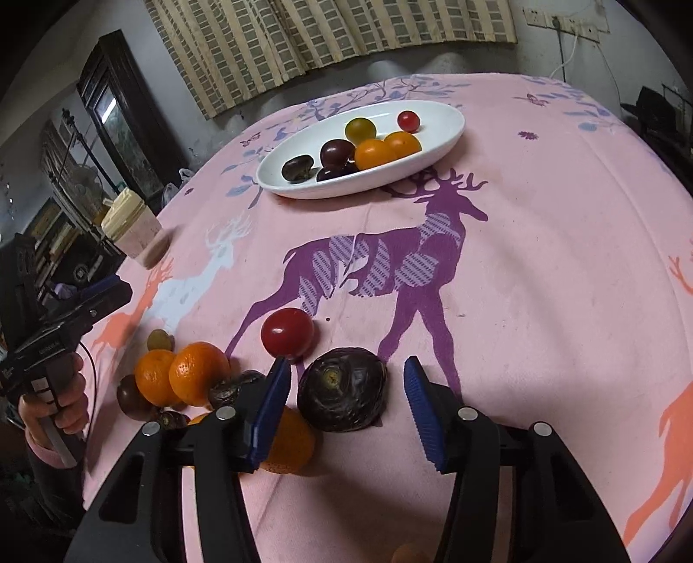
Input: 1.4 cm of clearance, enough for the red tomato?
Output: no
Input: How far is the red tomato at (286, 332) located from the dark purple fruit at (341, 394), in cm?
Output: 5.0 cm
Input: Say which is nearer to the lens: the dark purple fruit or the white oval plate.
Output: the dark purple fruit
Input: distance from camera to the cream lid, in cm?
Output: 27.5 cm
